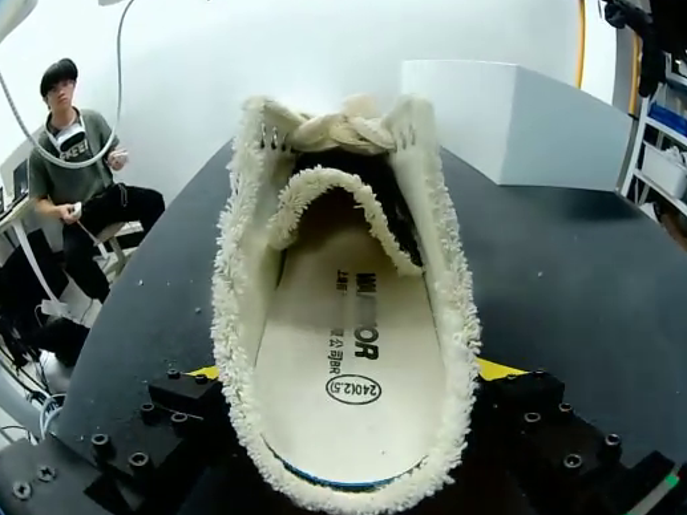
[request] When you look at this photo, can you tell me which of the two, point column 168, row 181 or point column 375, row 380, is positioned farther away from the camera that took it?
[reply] point column 168, row 181
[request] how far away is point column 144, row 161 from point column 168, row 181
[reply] 22.2 centimeters
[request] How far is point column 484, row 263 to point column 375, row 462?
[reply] 14.7 centimeters
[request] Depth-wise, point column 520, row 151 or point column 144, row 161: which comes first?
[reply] point column 520, row 151
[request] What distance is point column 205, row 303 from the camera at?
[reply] 15.1 centimeters
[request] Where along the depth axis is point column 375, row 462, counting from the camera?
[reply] 6.2 centimeters
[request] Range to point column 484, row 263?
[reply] 17.0 centimeters
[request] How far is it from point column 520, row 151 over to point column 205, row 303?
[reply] 32.8 centimeters
